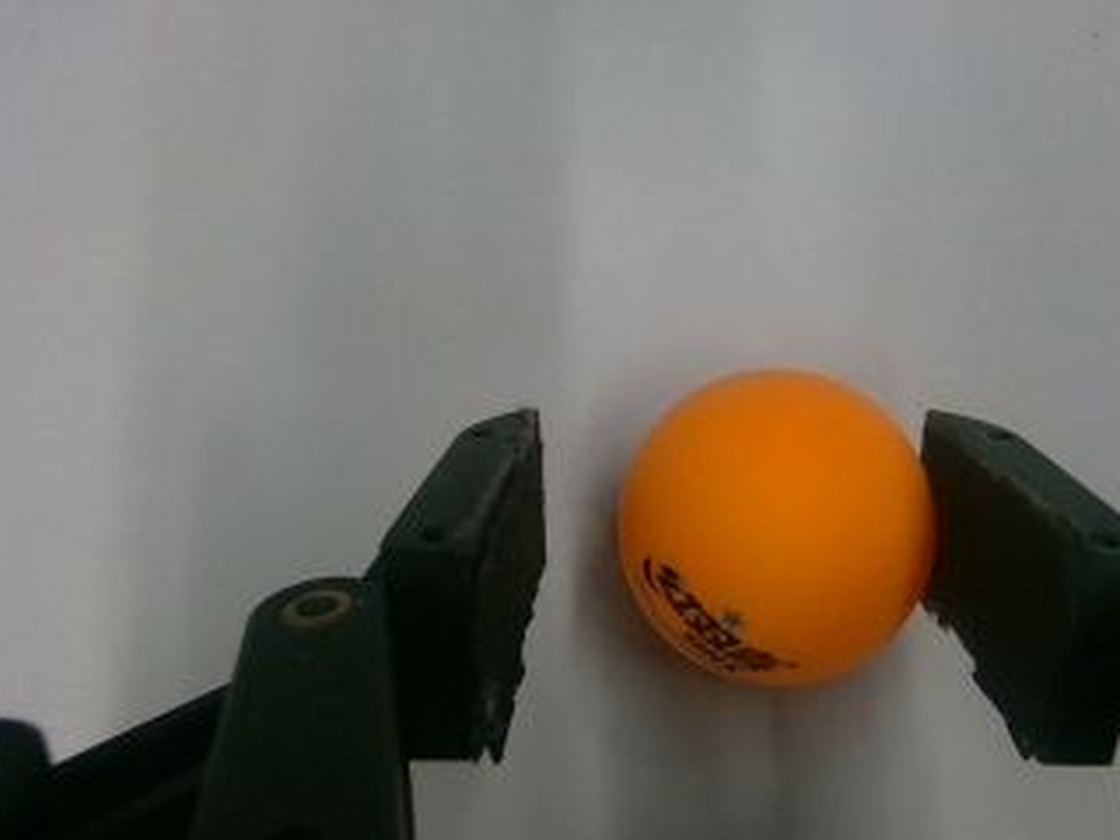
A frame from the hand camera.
The ball at pixel (775, 523) is how far from the camera? Roughly is fine. Tell me briefly.
Answer:
Looks like 84 mm.
Set the gripper width for the ball at pixel (775, 523): how wide is it? Roughly is fine. Tell me briefly.
Answer:
The ball at pixel (775, 523): about 37 mm.
